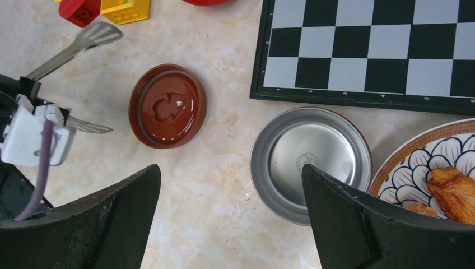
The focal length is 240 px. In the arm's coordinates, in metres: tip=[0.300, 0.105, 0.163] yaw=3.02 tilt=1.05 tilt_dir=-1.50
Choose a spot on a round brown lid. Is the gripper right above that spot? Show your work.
Round brown lid: pixel (167, 106)
Spot straight below the gripper: (264, 171)
Offset right in the picture ~ -0.144 m
Offset up in the picture ~ 0.090 m
Picture right, in the arm's axes = (cos(yaw), sin(yaw)) = (cos(3.02), sin(3.02)) = (-0.993, 0.121)
Picture up, in the arm's axes = (-sin(yaw), cos(yaw)) = (-0.121, -0.993)
Move = offset right * picture right + offset up * picture up = -0.144 * (-0.993, 0.121) + 0.090 * (-0.121, -0.993) = (0.132, -0.107) m
Goal = tip + move = (0.300, 0.105) + (0.132, -0.107) = (0.432, -0.002) m
Distance to move = sqrt(0.132**2 + (-0.107)**2) = 0.170 m
Lined up (within 0.02 m)? 0.170 >= 0.02, so no
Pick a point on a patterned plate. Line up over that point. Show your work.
Patterned plate: pixel (415, 153)
Spot straight below the gripper: (264, 171)
Offset right in the picture ~ 0.141 m
Offset up in the picture ~ 0.017 m
Picture right, in the arm's axes = (cos(yaw), sin(yaw)) = (cos(3.02), sin(3.02)) = (-0.993, 0.121)
Picture up, in the arm's axes = (-sin(yaw), cos(yaw)) = (-0.121, -0.993)
Move = offset right * picture right + offset up * picture up = 0.141 * (-0.993, 0.121) + 0.017 * (-0.121, -0.993) = (-0.142, 0.000) m
Goal = tip + move = (0.300, 0.105) + (-0.142, 0.000) = (0.158, 0.105) m
Distance to move = sqrt((-0.142)**2 + 0.000**2) = 0.142 m
Lined up to begin with (within 0.02 m)? 0.142 >= 0.02, so no
